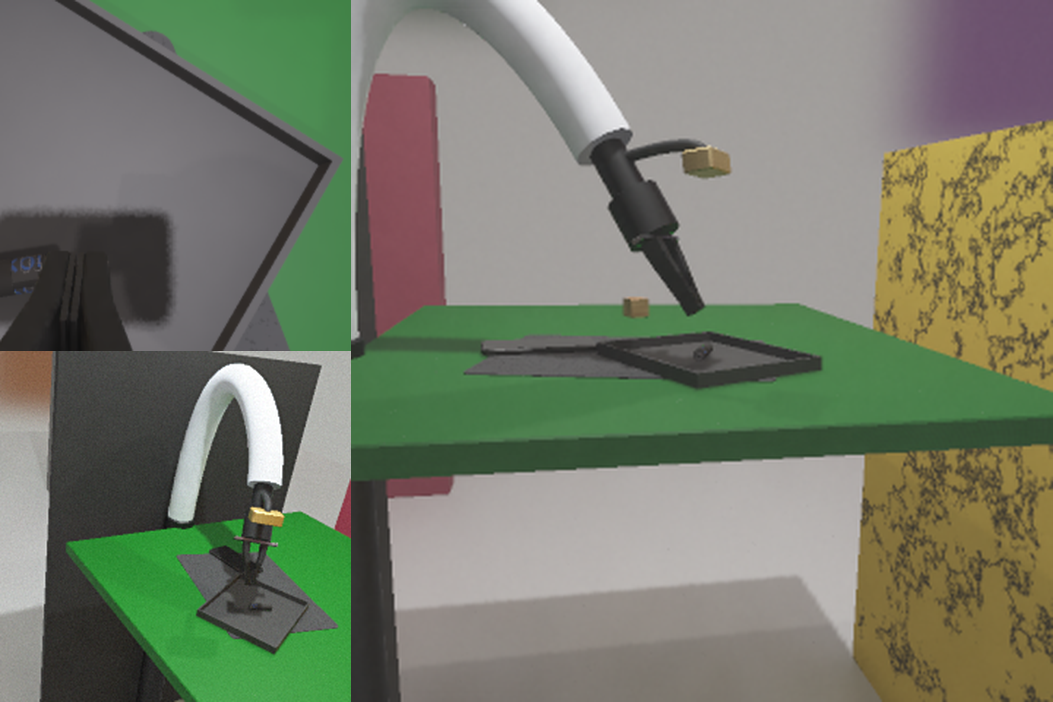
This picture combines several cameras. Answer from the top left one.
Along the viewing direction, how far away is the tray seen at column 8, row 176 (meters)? 0.204 meters
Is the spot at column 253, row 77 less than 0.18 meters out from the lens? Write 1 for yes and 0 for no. 0
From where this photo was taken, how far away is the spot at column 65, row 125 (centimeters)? 21.1 centimeters
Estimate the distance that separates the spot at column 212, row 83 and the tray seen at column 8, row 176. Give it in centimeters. 9.5 centimeters
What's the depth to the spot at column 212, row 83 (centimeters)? 21.0 centimeters
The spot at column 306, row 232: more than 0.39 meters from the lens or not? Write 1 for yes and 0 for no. 0
